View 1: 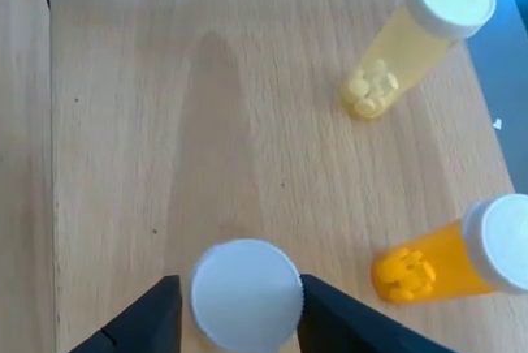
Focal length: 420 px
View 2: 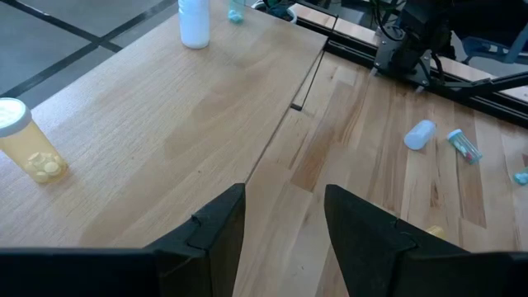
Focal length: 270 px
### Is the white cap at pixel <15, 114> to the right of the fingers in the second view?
No

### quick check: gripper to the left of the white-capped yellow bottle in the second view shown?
No

